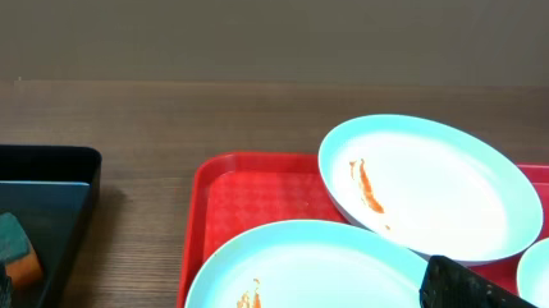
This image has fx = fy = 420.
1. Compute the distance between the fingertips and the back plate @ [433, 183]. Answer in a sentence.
From the fingertips, the distance to the back plate comes to 366 mm.
